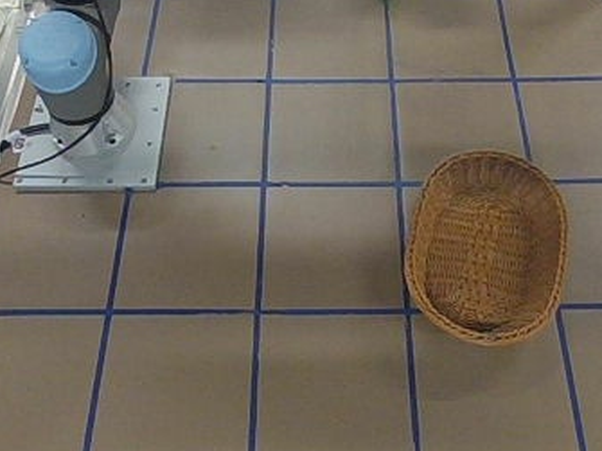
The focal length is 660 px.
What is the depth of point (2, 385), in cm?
100.5
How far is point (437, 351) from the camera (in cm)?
102.7
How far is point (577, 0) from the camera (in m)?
1.398
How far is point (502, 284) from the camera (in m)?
1.063
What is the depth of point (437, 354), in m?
1.024
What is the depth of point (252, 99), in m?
1.274
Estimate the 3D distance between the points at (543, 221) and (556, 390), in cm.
27.1
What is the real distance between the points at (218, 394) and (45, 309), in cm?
31.6
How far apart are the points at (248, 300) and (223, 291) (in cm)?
4.5
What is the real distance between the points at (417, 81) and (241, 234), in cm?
46.8
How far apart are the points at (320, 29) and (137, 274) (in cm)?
62.8
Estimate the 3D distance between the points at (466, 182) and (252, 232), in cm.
38.1
